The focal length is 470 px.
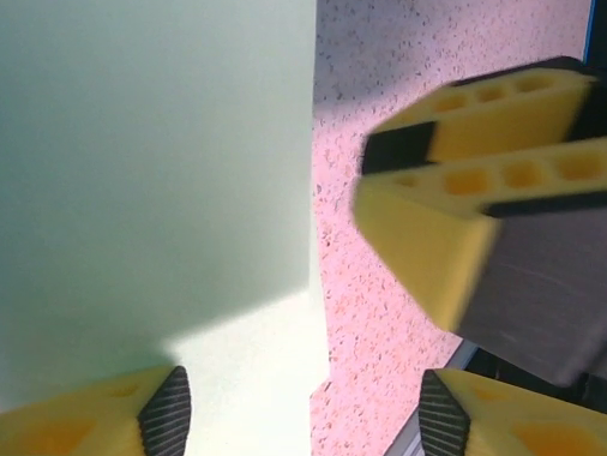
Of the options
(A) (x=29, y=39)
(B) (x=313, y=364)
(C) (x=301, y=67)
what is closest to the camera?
(A) (x=29, y=39)

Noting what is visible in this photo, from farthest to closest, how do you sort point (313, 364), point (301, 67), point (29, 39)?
point (313, 364) → point (301, 67) → point (29, 39)

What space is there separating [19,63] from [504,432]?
0.109 meters

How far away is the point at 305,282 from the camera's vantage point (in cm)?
18.7

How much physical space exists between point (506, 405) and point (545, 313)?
0.038 metres

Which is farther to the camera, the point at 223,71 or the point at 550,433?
the point at 223,71

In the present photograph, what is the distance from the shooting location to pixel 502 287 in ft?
0.333

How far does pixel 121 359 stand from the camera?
127 mm

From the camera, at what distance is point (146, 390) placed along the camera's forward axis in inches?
3.04

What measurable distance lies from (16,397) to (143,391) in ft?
0.168

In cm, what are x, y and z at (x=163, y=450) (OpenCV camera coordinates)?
(-2.4, 3.8, 7.9)

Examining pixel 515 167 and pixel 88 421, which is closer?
pixel 88 421

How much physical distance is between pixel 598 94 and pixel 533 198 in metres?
0.052

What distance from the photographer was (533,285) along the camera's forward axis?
99mm

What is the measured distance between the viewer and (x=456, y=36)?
0.809 ft

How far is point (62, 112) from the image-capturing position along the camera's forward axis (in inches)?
3.97

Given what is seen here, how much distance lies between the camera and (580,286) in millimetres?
97

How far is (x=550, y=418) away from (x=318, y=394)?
155 millimetres

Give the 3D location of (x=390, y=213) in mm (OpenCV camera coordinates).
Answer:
(21, -4, 113)

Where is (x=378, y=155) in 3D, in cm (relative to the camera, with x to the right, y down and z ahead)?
(2.2, -2.2, 14.0)

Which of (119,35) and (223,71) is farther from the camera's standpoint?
(223,71)

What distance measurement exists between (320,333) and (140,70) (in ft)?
0.437

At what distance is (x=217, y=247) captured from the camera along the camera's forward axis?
14.6 centimetres
